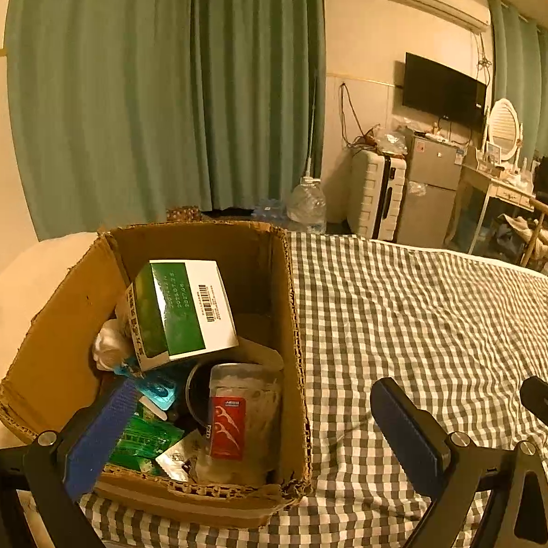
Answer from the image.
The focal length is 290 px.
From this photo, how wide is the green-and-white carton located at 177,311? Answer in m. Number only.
0.097
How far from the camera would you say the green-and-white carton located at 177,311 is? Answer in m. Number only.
0.234
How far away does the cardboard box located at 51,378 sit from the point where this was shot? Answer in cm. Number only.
21.3
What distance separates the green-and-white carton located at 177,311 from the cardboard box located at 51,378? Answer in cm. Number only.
14.4
